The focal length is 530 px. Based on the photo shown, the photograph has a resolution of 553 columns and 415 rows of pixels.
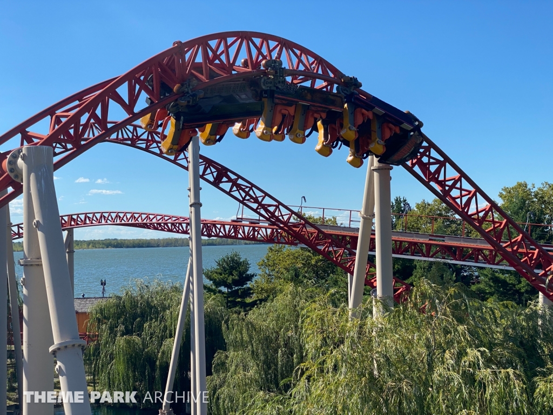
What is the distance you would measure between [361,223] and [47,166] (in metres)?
7.21

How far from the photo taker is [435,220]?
3922 centimetres

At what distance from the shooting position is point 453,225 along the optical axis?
39719 mm

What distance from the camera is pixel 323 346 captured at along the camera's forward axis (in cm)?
792

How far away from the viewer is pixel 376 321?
7.37 meters

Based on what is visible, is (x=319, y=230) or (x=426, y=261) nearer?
(x=319, y=230)

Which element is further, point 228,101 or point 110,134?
point 228,101

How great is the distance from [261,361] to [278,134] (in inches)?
281

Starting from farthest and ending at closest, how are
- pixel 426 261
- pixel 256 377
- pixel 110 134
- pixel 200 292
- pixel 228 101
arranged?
1. pixel 426 261
2. pixel 256 377
3. pixel 200 292
4. pixel 228 101
5. pixel 110 134

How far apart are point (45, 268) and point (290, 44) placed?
562 cm

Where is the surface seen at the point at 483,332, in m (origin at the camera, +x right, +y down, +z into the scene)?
(2.83, 1.71, 7.29)

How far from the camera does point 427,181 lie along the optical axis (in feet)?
35.3

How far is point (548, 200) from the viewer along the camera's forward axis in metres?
34.2

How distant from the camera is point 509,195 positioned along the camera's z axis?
3600 cm

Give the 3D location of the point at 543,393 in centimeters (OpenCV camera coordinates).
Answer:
(332, 231, 662)

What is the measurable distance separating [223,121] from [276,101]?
0.93 m

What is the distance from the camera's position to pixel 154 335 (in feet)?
58.7

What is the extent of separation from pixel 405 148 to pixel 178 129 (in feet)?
14.6

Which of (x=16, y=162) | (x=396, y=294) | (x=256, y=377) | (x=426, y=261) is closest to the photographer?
(x=16, y=162)

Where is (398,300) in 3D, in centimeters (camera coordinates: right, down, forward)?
(355, 272, 1552)

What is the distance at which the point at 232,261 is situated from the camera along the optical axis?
94.8ft

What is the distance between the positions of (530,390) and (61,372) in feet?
18.4

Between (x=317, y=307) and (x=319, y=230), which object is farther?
(x=319, y=230)
